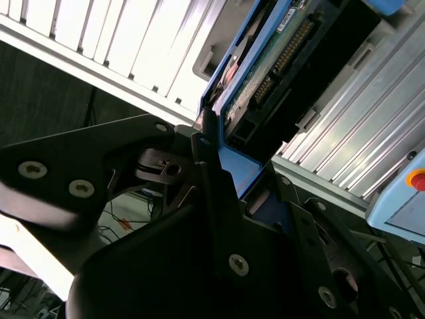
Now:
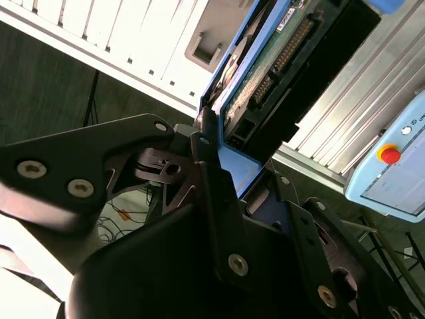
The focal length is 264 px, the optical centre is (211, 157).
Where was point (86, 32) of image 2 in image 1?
[82, 44]
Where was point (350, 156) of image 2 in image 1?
[373, 179]
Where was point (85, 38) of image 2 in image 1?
[80, 52]
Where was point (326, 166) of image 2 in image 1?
[346, 189]
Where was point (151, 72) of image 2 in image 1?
[154, 88]
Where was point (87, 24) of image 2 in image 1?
[83, 36]
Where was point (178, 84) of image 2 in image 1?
[184, 102]
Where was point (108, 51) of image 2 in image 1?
[107, 66]
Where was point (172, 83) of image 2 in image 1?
[178, 101]
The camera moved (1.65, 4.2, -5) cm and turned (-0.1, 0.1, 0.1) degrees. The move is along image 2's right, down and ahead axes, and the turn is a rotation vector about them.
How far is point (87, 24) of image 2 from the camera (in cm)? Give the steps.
In image 1: (83, 36)
Lens distortion: small
Corrected for the turn = (83, 36) rotated by (0.1, -0.1, -0.1) degrees = (82, 36)
Disparity in y = 36 - 24 = 12 px
Pixels from centre = 36 - 157 = -121 px
Depth = (focal length * move down - pixels from centre * move ahead) / disparity = (264 * 4.2 - (-121) * (-5)) / 12 = (1108.8 - 605) / 12 = 503.8 / 12 = 42.0 cm
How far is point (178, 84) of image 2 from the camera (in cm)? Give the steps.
In image 1: (184, 102)
Lens distortion: small
Corrected for the turn = (184, 102) rotated by (0.1, -0.1, -0.1) degrees = (183, 102)
Disparity in y = 102 - 84 = 18 px
Pixels from centre = 102 - 157 = -55 px
Depth = (focal length * move down - pixels from centre * move ahead) / disparity = (264 * 4.2 - (-55) * (-5)) / 18 = (1108.8 - 275) / 18 = 833.8 / 18 = 46.3 cm
